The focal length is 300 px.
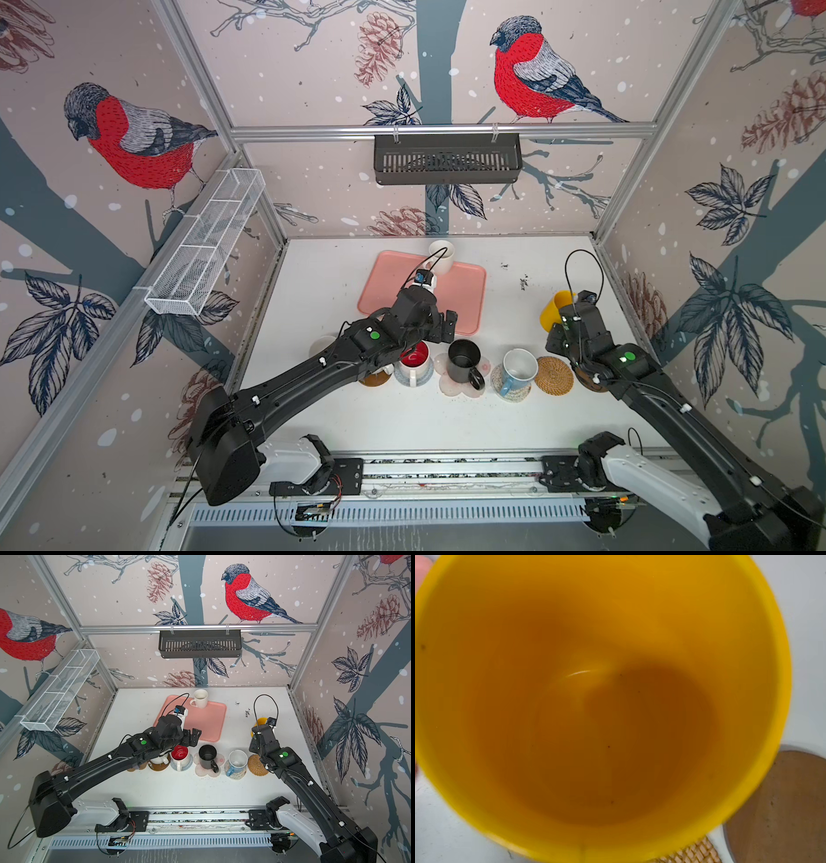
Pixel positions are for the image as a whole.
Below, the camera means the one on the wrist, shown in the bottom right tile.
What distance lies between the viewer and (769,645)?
0.214 ft

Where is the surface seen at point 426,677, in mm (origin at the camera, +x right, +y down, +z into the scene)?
(-43, -7, 62)

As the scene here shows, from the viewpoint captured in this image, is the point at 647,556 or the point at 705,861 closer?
the point at 647,556

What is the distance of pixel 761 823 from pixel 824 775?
61 mm

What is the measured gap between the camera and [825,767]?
0.25 meters

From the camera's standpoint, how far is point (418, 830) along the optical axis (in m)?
0.25

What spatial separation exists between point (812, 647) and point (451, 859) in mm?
368

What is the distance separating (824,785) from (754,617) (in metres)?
0.23

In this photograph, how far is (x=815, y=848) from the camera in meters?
0.23

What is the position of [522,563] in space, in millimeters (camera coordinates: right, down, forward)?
(-26, -36, 76)

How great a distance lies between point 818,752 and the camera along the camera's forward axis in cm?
26.1

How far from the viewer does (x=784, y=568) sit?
1.020 ft

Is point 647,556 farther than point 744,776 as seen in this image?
Yes

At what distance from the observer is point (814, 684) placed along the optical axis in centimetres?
27.7

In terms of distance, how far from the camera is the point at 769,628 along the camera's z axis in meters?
0.07
